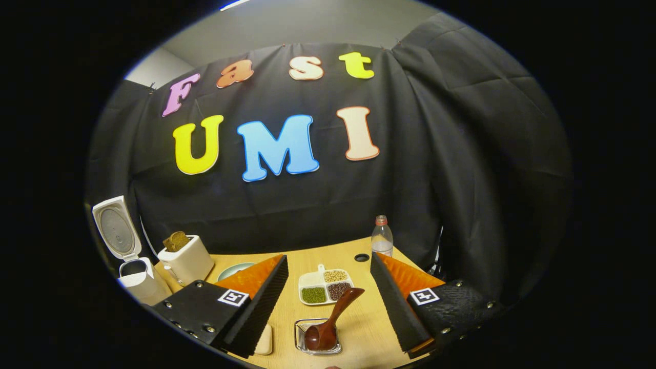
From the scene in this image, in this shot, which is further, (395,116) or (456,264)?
(395,116)

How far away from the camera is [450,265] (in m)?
0.497

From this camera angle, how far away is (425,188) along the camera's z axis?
0.646 meters

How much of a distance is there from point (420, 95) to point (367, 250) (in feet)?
2.812

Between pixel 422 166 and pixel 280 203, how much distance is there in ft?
2.157

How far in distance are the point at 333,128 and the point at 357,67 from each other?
0.497 meters

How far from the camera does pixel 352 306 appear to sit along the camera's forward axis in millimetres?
308

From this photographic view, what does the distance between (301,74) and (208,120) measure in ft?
1.807

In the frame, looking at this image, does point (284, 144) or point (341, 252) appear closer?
point (341, 252)

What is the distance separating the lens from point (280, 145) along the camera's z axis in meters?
0.669

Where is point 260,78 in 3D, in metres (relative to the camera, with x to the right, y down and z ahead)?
(-0.362, -0.651, 0.622)

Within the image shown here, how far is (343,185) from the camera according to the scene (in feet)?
2.354

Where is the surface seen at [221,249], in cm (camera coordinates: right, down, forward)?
(-55.0, 36.2, 64.9)

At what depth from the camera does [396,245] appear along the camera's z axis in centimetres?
71.0

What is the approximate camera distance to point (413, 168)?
0.677 metres

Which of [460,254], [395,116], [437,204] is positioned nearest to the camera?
[460,254]

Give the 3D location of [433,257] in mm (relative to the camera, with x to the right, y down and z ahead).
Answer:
(499, 378, 603)

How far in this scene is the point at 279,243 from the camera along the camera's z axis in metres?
0.695

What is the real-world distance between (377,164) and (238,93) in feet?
2.685

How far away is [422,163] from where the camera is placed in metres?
0.653

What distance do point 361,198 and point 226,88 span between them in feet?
3.193

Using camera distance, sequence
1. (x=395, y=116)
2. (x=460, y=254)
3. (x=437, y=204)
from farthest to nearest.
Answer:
(x=395, y=116) → (x=437, y=204) → (x=460, y=254)

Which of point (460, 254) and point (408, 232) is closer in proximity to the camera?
point (460, 254)
